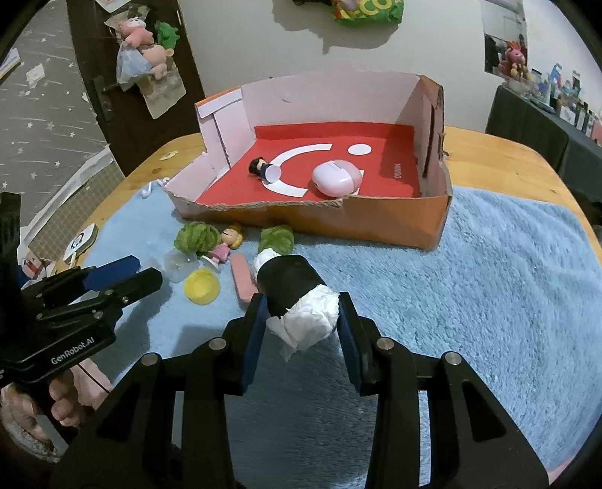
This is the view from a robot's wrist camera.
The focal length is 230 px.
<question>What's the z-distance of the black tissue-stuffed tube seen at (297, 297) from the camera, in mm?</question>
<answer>Estimated at 113 mm.</answer>
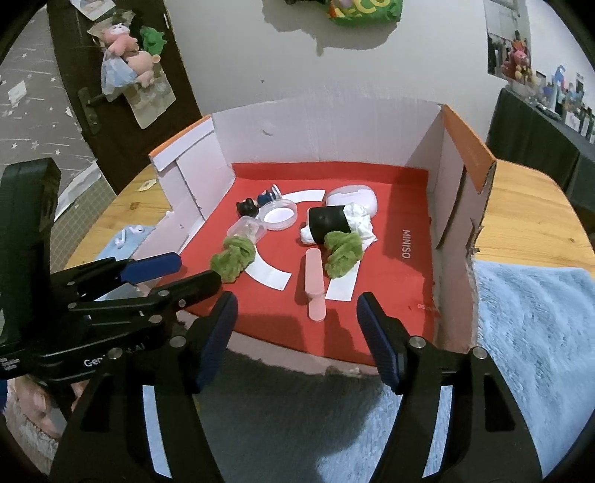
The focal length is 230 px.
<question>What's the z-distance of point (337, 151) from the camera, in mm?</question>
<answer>Estimated at 248 mm.</answer>
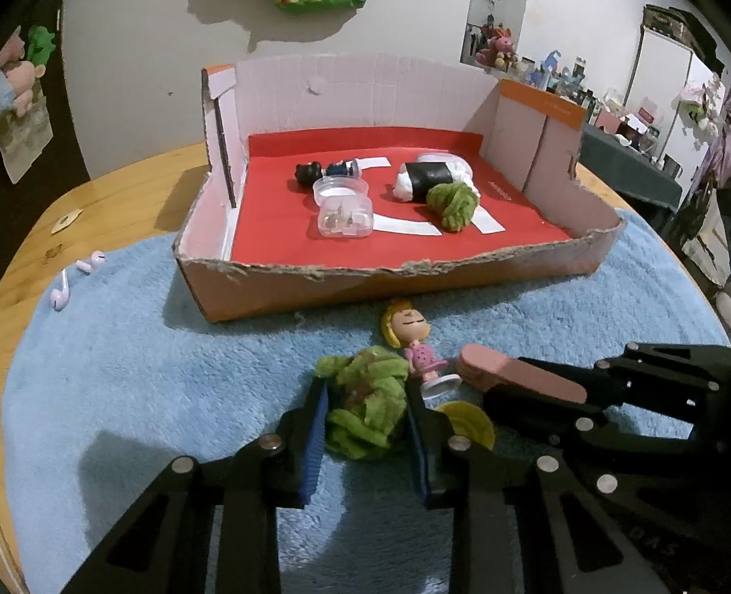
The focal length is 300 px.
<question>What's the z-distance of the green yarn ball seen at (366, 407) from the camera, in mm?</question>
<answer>Estimated at 97 mm.</answer>
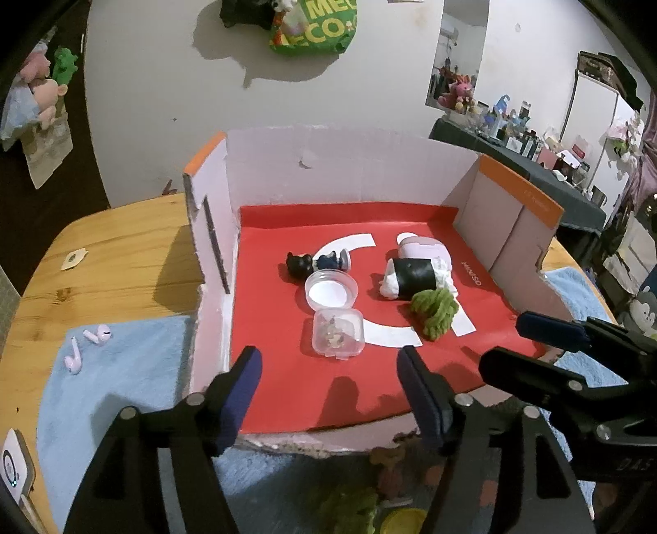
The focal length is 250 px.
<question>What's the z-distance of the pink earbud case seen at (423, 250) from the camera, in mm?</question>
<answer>Estimated at 217 mm.</answer>
